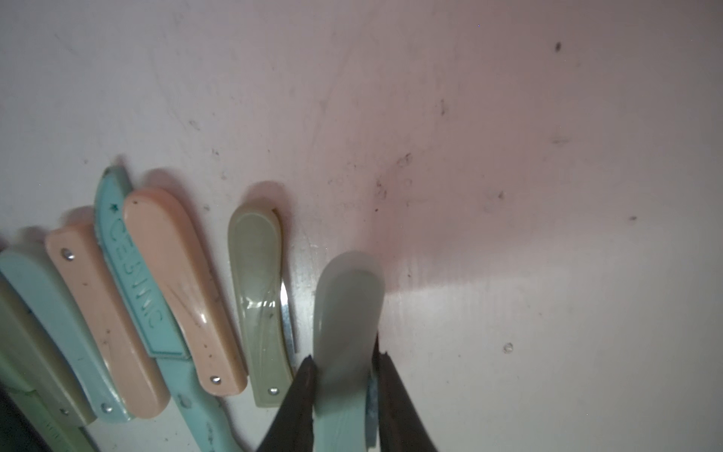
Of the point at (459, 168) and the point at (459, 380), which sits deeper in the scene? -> point at (459, 380)
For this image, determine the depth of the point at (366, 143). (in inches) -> 3.9
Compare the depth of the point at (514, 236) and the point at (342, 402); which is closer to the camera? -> point at (342, 402)
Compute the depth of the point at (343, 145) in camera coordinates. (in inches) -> 3.9
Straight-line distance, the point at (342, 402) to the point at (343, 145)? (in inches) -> 3.4
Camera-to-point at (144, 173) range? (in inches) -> 4.2
